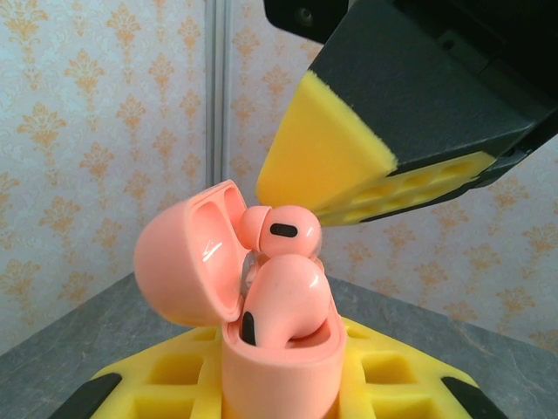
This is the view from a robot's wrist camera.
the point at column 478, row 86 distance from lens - 8 cm
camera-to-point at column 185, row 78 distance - 63 cm
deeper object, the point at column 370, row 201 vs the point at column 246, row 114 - the point at column 246, row 114
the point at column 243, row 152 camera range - 74 cm
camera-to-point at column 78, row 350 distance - 47 cm
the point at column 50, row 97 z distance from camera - 43 cm
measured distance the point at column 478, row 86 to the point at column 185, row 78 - 62 cm
